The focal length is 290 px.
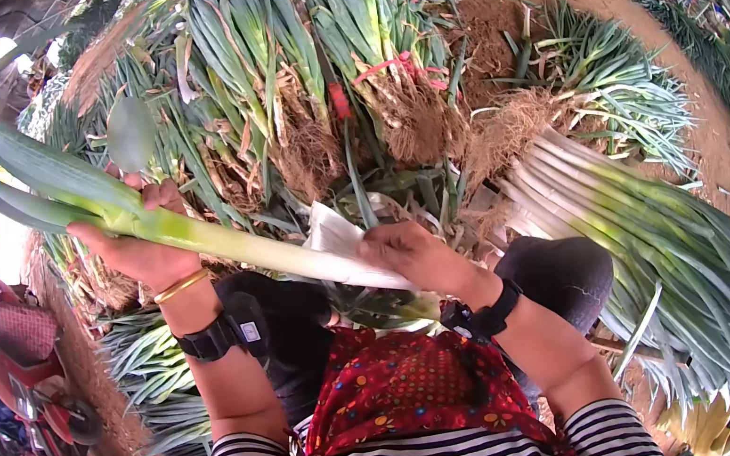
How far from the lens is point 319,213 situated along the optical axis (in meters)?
0.322

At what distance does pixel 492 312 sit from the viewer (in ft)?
0.894

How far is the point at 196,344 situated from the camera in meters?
0.229

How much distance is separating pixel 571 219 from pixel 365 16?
70.6 cm

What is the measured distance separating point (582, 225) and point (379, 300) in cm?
51.6

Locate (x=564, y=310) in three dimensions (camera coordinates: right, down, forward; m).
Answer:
(0.281, 0.118, 0.325)

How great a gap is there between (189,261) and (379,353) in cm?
34.1

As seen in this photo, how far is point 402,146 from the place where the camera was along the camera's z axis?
727 millimetres

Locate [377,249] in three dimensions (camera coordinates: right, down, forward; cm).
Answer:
(1.2, 2.1, 28.1)

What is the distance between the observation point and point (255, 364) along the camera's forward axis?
28.7 cm

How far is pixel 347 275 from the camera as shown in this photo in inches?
11.20

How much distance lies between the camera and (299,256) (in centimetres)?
26.4

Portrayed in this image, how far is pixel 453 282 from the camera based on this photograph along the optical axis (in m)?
0.280

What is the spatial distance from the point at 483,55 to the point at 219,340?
1.236m

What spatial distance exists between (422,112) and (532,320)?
0.602m

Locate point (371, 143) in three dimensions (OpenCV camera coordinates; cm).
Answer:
(1.7, -22.8, 76.1)

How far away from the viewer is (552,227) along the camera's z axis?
0.483 metres

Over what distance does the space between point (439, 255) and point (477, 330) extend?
0.399 ft
